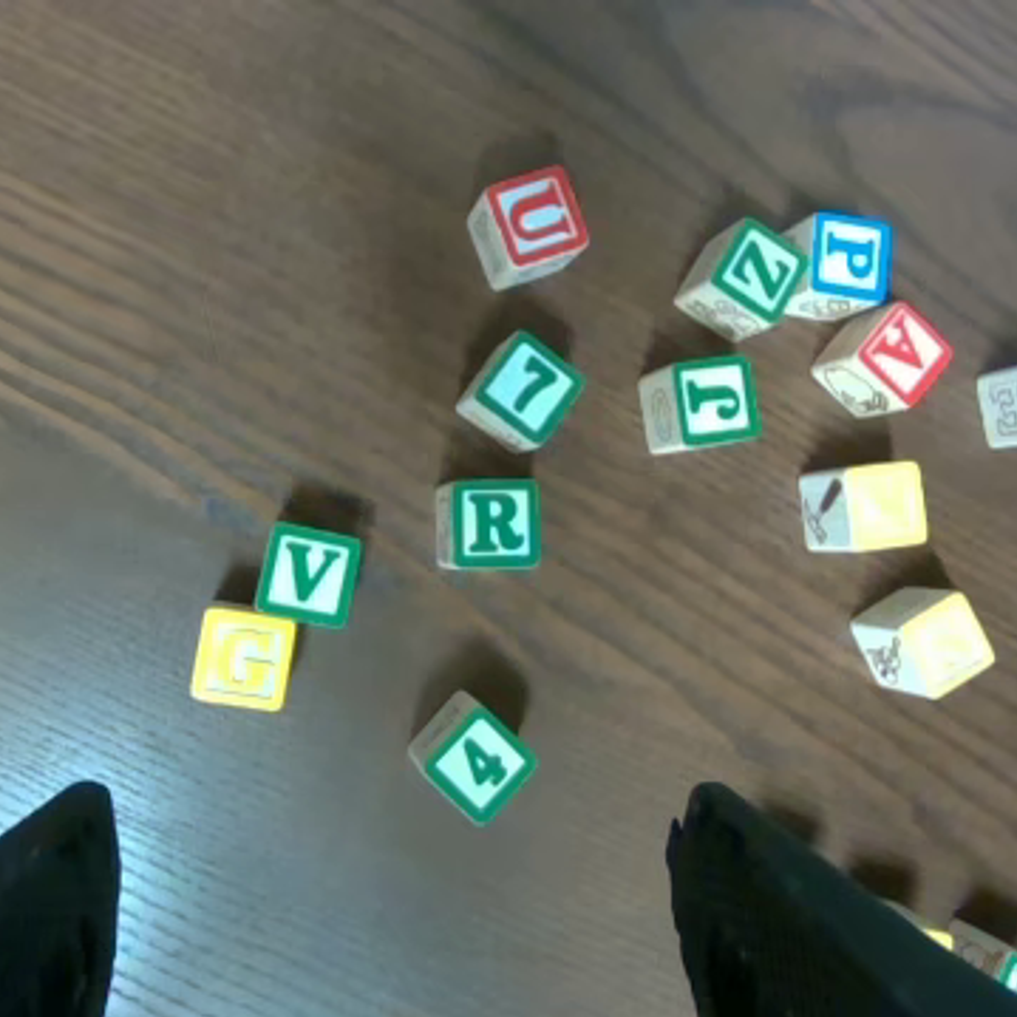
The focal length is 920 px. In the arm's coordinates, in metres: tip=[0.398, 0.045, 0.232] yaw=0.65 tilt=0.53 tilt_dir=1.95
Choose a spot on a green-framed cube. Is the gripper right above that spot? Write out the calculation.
Green-framed cube: pixel (315, 556)
Where the gripper would land: (286, 648)
Error right in the picture ≈ 0.009 m
Error up in the picture ≈ 0.031 m
Picture right, in the arm's axes = (cos(yaw), sin(yaw)) = (cos(0.65), sin(0.65)) = (0.796, 0.605)
Picture up, in the arm's axes = (-sin(yaw), cos(yaw)) = (-0.605, 0.796)
Move = error right · picture right + error up · picture up = 0.009 · (0.796, 0.605) + 0.031 · (-0.605, 0.796) = (-0.012, 0.030) m
Target = tip + move = (0.398, 0.045) + (-0.012, 0.030) = (0.386, 0.075) m
Length of the move = √((-0.012)² + 0.030²) = 0.032 m
Lined up (within 0.02 m)? 0.032 ≥ 0.02, so no
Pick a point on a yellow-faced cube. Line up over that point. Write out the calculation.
Yellow-faced cube: pixel (242, 661)
Where the gripper would land: (286, 648)
Error right in the picture ≈ -0.014 m
Error up in the picture ≈ -0.004 m
Picture right, in the arm's axes = (cos(yaw), sin(yaw)) = (cos(0.65), sin(0.65)) = (0.796, 0.605)
Picture up, in the arm's axes = (-sin(yaw), cos(yaw)) = (-0.605, 0.796)
Move = error right · picture right + error up · picture up = -0.014 · (0.796, 0.605) + (-0.004) · (-0.605, 0.796) = (-0.009, -0.012) m
Target = tip + move = (0.398, 0.045) + (-0.009, -0.012) = (0.389, 0.033) m
Length of the move = √((-0.009)² + (-0.012)²) = 0.015 m
Already lined up (within 0.02 m)? 0.015 < 0.02, so yes
